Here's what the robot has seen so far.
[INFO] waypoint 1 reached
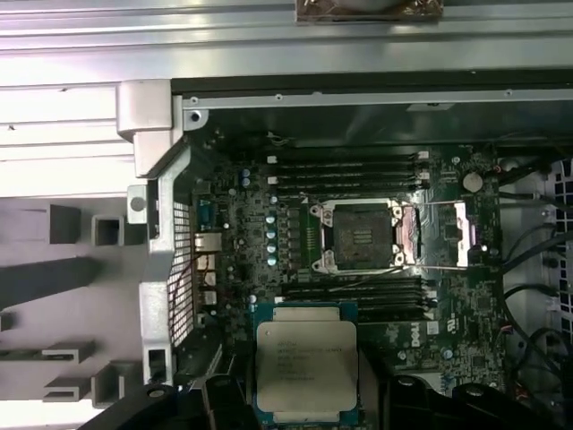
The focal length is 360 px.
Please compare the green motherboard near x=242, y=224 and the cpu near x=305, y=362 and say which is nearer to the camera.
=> Pretty sure it's the cpu.
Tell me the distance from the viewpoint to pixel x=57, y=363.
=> 14.3 inches or so.
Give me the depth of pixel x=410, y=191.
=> 14.1 inches, roughly.
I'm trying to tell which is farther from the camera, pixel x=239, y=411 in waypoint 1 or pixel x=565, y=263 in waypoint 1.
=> Farther: pixel x=565, y=263 in waypoint 1
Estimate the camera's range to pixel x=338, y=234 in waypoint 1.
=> I'd estimate 14.0 inches.
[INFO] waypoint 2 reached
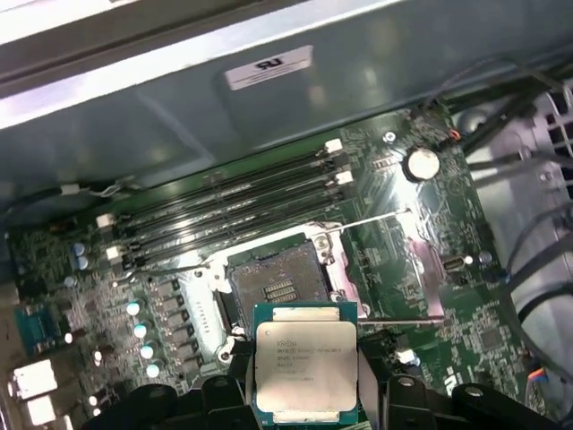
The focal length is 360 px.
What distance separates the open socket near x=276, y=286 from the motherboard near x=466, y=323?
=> 5.0 inches or so.
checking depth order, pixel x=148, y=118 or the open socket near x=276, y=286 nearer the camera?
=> Pretty sure it's pixel x=148, y=118.
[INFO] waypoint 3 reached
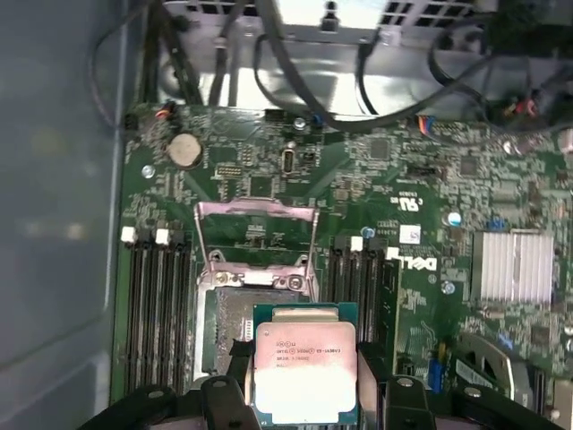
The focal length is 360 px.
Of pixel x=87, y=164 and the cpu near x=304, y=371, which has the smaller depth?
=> The cpu near x=304, y=371 sits closer.
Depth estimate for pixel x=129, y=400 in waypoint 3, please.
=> That's 3.9 inches.
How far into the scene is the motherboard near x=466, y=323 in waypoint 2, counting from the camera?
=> The depth is 9.1 inches.
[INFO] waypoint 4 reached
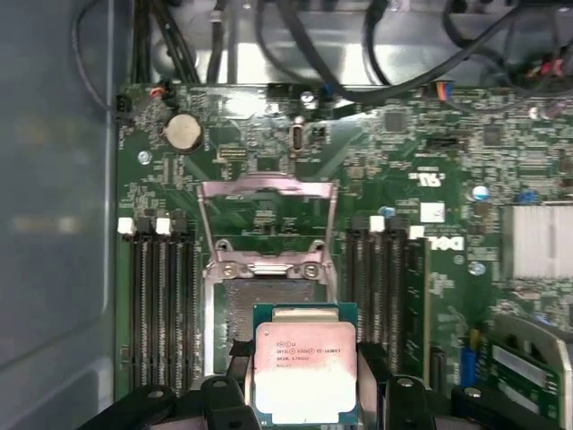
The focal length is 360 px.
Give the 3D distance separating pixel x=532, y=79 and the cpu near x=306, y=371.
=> About 8.1 inches apart.
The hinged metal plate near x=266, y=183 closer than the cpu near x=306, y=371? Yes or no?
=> No
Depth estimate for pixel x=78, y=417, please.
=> 7.1 inches from the camera.
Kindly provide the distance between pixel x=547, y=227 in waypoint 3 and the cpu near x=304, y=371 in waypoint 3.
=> Close to 7.4 inches.
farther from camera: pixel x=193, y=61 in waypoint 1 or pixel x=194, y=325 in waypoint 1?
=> It would be pixel x=193, y=61 in waypoint 1.
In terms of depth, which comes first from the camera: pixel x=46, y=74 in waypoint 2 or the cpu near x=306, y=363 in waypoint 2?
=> Pixel x=46, y=74 in waypoint 2, I think.
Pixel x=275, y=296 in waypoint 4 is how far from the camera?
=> Somewhere near 8.0 inches.
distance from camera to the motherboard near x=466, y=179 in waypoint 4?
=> Roughly 8.2 inches from the viewpoint.
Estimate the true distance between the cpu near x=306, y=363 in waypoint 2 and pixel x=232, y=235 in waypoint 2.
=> Around 4.2 inches, point to point.
